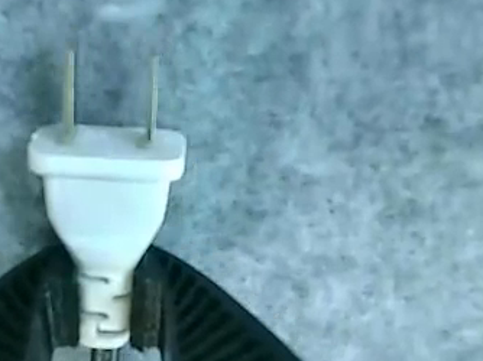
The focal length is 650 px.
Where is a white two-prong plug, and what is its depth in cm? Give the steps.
Position in the image: (107, 176)
Endpoints: (42, 177), (163, 216)
Size in the image = √((163 − 42)² + (216 − 177)²) = 127 px
True size ≈ 2.2 cm
Distance from the camera = focal length × true size / size in the image = 650 × 2.2 / 127 = 11.3 cm
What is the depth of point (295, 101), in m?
0.121
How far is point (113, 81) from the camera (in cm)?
12.0
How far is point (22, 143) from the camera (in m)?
0.124
